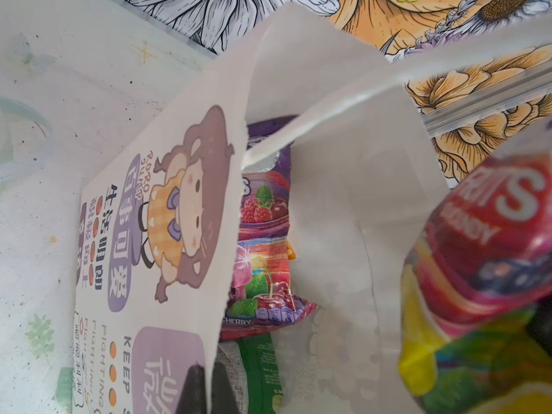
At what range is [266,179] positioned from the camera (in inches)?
7.89

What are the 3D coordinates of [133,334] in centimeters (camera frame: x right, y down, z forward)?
(-7.3, 6.2, 14.0)

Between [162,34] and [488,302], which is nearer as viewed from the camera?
[488,302]

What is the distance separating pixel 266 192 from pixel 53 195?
225 mm

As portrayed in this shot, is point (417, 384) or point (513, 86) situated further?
point (513, 86)

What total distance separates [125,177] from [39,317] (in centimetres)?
16.8

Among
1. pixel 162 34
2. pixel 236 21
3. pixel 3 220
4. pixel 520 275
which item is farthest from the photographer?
pixel 236 21

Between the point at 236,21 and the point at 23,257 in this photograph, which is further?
the point at 236,21

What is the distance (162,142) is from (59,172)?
202 mm

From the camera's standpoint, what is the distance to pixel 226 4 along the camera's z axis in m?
0.437

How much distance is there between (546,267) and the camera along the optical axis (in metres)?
0.082

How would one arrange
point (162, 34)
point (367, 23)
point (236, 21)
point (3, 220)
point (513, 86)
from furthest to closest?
1. point (513, 86)
2. point (367, 23)
3. point (236, 21)
4. point (162, 34)
5. point (3, 220)

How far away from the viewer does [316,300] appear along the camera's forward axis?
0.833 ft

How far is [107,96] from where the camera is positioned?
0.329m

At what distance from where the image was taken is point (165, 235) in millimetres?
130

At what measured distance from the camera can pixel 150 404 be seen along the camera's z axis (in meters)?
0.118

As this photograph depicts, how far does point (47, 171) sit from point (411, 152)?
31.5cm

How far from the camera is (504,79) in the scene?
0.687 metres

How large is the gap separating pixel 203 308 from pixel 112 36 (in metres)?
0.397

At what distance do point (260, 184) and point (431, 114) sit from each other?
0.682 m

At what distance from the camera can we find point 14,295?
0.220 m

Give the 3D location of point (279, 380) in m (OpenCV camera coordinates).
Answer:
(0.000, 0.126, 0.235)

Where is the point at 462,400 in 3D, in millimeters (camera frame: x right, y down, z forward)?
(48, 49, 93)
